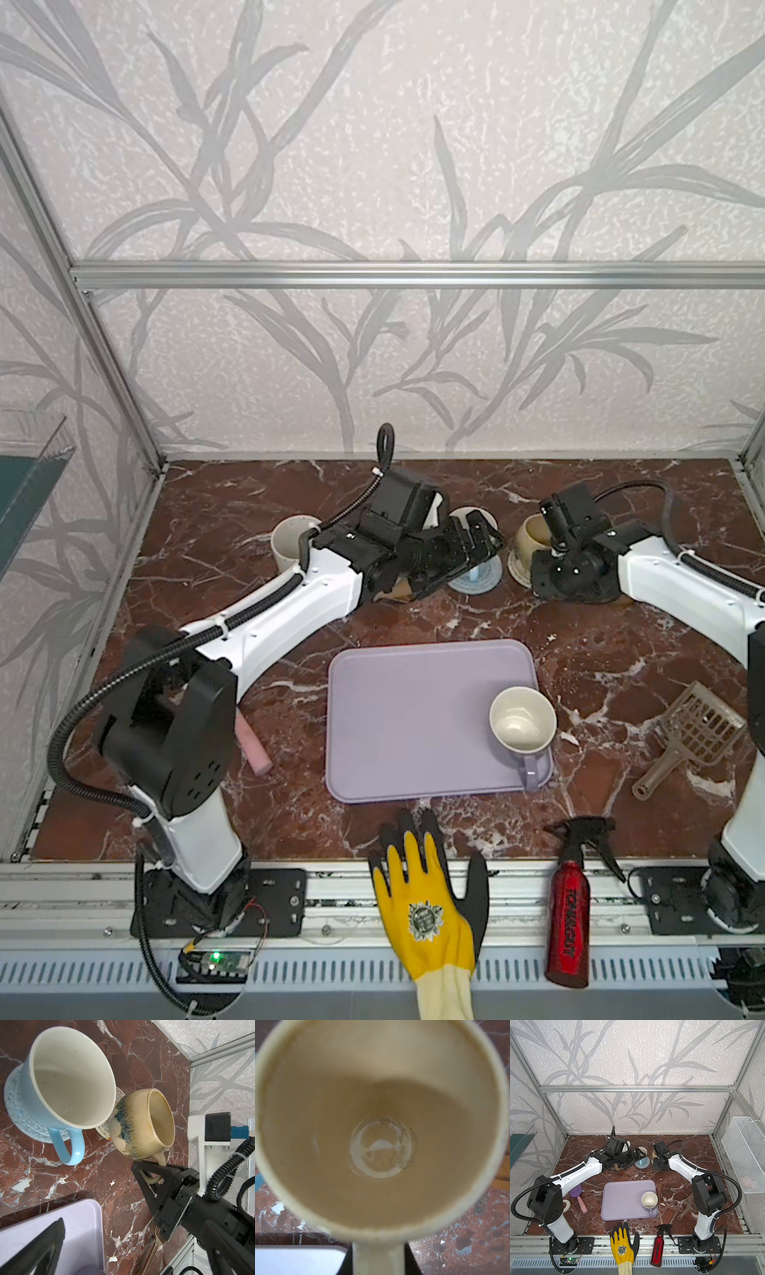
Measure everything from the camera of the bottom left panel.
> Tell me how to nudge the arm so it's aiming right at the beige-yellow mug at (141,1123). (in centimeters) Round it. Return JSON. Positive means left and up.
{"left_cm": -1, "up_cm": 3}
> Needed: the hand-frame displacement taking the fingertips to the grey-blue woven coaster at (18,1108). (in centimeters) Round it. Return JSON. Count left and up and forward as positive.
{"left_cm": 14, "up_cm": 5, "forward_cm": 12}
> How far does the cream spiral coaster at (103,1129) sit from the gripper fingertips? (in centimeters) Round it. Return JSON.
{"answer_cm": 21}
